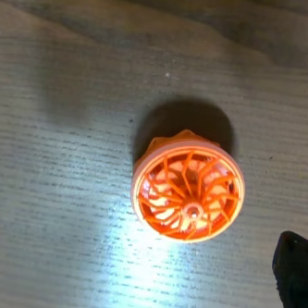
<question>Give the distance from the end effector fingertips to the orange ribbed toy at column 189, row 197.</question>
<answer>The gap is 4.7 centimeters.</answer>
